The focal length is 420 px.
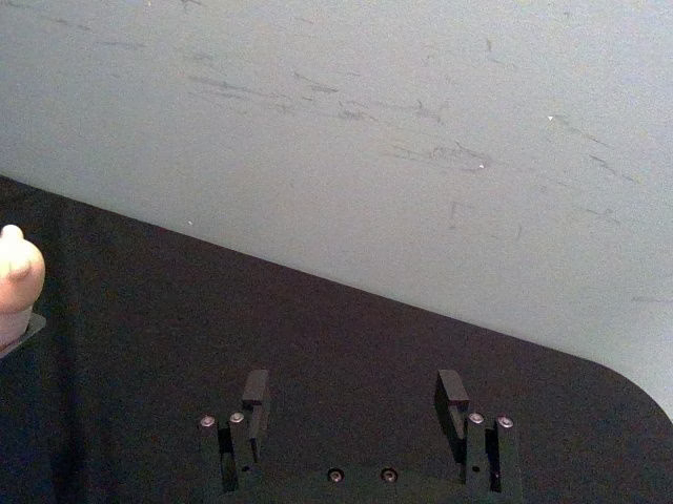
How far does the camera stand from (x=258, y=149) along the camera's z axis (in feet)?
1.27

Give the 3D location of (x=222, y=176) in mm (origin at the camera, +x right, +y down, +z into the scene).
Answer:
(-110, -74, 406)

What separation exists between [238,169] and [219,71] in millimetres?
88

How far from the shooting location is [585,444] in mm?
325

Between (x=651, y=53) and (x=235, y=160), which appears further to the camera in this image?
(x=235, y=160)

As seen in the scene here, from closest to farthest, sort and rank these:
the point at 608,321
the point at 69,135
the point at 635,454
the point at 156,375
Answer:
1. the point at 156,375
2. the point at 635,454
3. the point at 608,321
4. the point at 69,135

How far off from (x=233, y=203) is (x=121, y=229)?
4.49 inches

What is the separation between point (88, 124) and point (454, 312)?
1.359 ft

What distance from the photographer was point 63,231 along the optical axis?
0.39 m

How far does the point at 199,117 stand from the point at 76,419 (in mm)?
267

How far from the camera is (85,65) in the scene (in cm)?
38.4

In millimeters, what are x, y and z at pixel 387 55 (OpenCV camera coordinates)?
(42, -158, 329)

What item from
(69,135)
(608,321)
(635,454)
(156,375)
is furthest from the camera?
(69,135)

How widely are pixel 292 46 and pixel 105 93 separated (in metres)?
0.19

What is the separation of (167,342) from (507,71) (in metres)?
0.33

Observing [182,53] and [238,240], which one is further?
[238,240]

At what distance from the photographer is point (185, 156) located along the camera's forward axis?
0.41m

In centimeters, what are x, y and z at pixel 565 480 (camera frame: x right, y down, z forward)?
(16.8, 16.6, 29.8)

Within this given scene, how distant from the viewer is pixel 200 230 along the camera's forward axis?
1.436 feet

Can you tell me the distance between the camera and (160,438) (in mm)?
255

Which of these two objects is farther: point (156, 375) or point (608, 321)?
point (608, 321)

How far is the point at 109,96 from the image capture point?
39.3 centimetres

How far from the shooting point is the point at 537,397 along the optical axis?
352 mm
